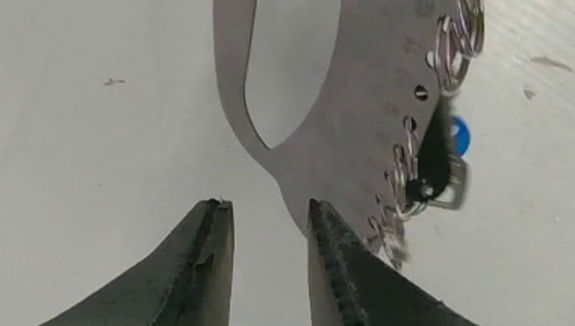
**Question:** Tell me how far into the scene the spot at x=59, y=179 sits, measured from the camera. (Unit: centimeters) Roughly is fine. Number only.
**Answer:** 37

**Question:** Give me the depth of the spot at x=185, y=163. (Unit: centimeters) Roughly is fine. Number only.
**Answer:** 35

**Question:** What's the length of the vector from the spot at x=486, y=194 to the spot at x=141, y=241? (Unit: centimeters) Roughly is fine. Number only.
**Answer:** 18

